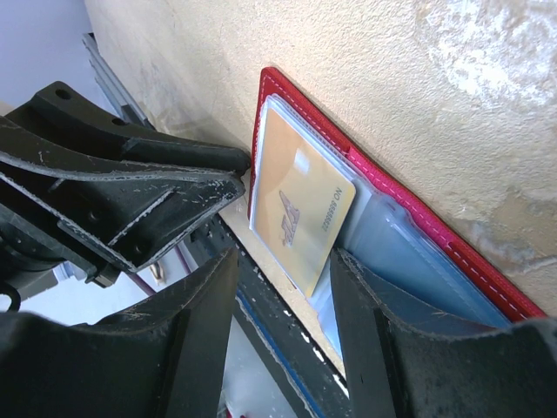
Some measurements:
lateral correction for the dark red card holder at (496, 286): right
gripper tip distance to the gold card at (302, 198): 0.027 m
